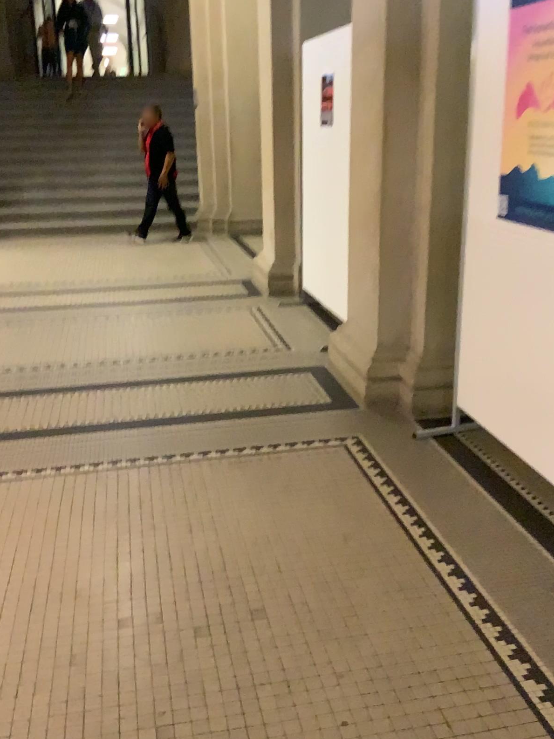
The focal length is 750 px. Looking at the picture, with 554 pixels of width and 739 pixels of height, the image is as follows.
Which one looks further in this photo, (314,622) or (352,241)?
(352,241)

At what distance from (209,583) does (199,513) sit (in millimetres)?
458

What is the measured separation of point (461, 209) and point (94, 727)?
8.28ft

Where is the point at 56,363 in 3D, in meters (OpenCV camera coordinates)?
(-1.36, -0.04, 4.55)

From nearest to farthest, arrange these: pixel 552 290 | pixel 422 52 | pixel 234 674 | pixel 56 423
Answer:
pixel 234 674
pixel 552 290
pixel 422 52
pixel 56 423

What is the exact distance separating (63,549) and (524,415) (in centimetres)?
178

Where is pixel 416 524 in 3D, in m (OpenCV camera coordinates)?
(0.50, 0.56, 2.75)

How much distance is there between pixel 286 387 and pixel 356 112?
1482 millimetres

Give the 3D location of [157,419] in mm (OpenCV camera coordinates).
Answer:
(-594, 248, 3705)

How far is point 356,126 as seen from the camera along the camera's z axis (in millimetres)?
3645

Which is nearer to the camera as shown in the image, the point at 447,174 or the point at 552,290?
the point at 552,290

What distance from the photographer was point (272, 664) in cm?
207

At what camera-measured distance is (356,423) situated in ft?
12.0

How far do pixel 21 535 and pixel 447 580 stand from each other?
151 centimetres

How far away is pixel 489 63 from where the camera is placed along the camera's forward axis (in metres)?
2.82

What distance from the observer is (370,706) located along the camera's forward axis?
6.29 feet

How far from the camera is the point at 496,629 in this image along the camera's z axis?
219cm

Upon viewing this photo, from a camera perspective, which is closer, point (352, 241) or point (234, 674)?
point (234, 674)

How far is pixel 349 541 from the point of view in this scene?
2657mm

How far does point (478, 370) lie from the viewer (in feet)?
10.7

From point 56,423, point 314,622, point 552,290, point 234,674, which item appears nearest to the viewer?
point 234,674

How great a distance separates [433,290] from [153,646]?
2.17 meters

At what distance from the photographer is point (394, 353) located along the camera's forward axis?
3.79 meters
